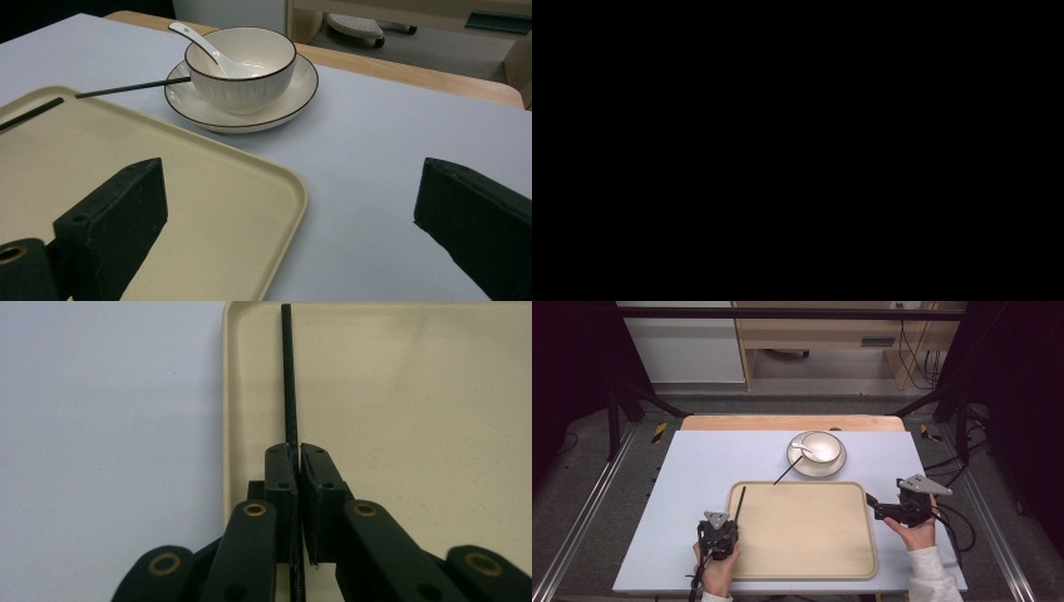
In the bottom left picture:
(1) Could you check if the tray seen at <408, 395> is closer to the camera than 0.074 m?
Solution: No.
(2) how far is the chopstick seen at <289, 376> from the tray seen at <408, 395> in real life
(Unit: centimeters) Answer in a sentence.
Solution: The direct distance between the tray seen at <408, 395> and the chopstick seen at <289, 376> works out to 6.5 cm.
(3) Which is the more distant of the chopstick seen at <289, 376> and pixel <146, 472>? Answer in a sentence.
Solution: Ranking the chopstick seen at <289, 376> and pixel <146, 472> by depth, the farther comes out as the chopstick seen at <289, 376>.
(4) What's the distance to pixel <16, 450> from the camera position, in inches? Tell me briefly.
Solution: Pixel <16, 450> appears at a camera distance of 4.8 in.
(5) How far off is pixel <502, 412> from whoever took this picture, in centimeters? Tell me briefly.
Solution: The distance between the lens and pixel <502, 412> is 14.4 cm.
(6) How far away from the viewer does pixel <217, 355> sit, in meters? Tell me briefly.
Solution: The distance from the camera to pixel <217, 355> is 0.158 m.
